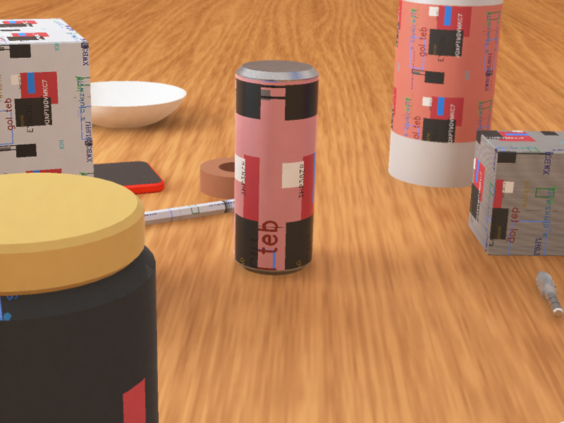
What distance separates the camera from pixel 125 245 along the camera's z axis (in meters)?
0.278

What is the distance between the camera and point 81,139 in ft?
1.693

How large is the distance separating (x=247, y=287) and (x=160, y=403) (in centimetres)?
15.2

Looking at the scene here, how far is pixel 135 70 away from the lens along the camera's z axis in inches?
52.62

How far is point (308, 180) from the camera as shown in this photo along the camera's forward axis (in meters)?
0.617

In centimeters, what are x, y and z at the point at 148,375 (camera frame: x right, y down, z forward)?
(-4.1, 5.1, 29.7)

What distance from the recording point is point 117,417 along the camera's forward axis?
28.5cm

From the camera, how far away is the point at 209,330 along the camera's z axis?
548 millimetres

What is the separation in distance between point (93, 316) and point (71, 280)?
0.012m

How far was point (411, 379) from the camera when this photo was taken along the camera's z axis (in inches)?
19.60

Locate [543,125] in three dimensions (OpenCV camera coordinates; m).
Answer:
(0.292, -0.096, 1.069)

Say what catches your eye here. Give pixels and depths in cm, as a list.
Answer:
- bowl (132, 97): 108.1 cm
- plug (549, 292): 59.2 cm

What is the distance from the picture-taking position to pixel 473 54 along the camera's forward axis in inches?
31.38

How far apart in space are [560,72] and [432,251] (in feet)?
2.697

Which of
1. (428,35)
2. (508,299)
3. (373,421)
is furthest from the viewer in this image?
(428,35)

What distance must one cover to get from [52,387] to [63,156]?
0.870 feet

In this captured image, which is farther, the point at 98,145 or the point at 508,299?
the point at 98,145

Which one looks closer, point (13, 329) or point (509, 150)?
point (13, 329)
